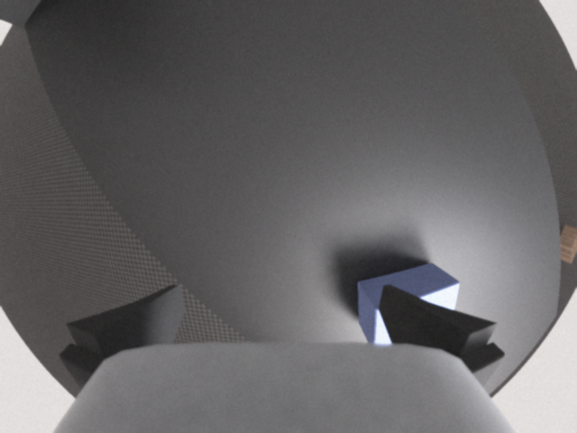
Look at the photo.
How far are the gripper fingertips from the block located at column 411, row 281? No need to be exact. Write numbers in words.
=> Nineteen centimetres.
In this picture, the surface at column 348, row 5 is left of the gripper or right?
=> Right.
Find the gripper displacement, left-right and up-down in the camera view, that aligns it with the surface at column 183, row 145. No need to be exact. Write numbers in words.
=> Left ten centimetres, up seven centimetres.
What's the planar correction from the current tool axis to the surface at column 517, row 105? No need to be exact. Write numbers in words.
=> Right thirty-seven centimetres, up eighteen centimetres.
